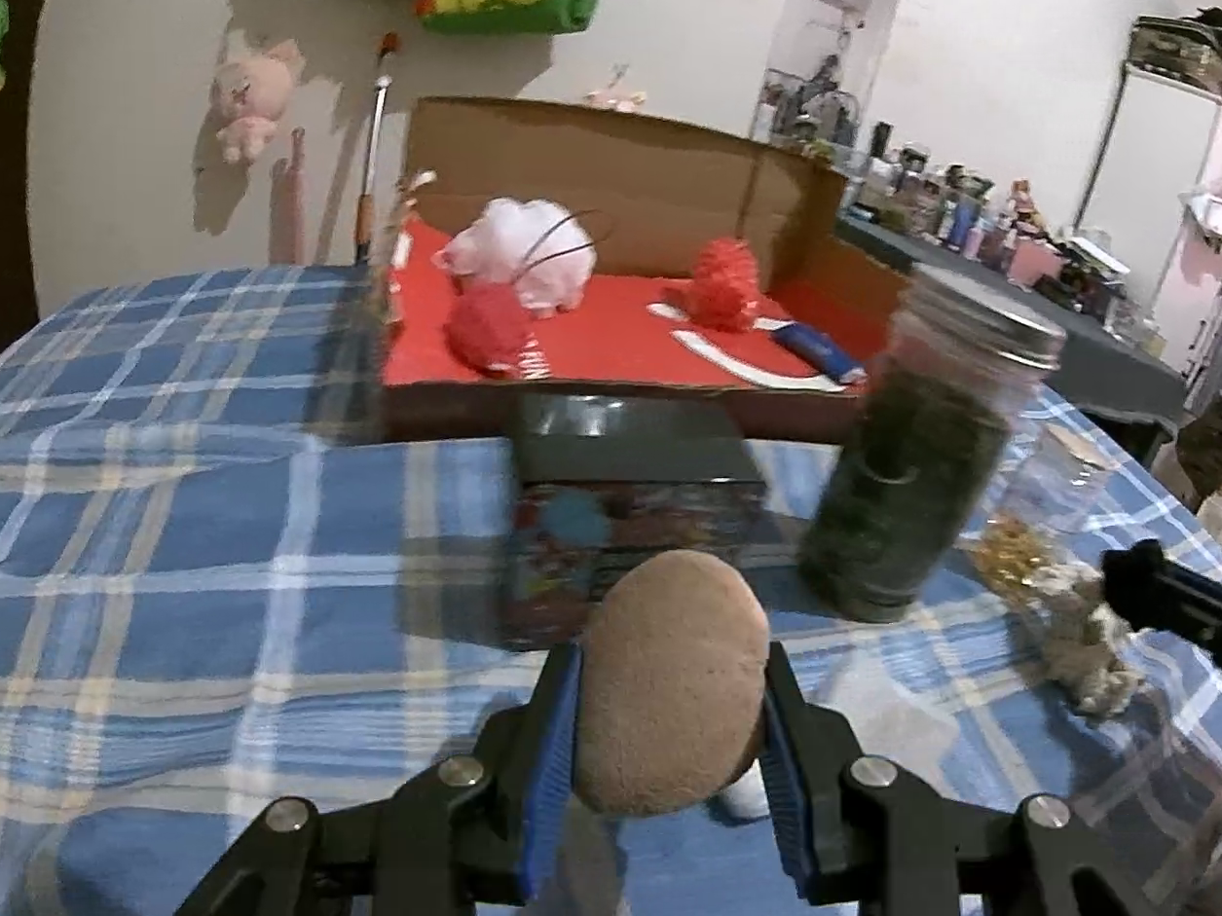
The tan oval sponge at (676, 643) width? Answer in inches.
1.3 in.
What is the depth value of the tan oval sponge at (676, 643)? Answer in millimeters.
106 mm.
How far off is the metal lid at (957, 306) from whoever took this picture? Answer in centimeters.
15.6 cm.
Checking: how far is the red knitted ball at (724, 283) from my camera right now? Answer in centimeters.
40.4 cm.
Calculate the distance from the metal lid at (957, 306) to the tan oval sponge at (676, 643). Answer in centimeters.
13.0 cm.
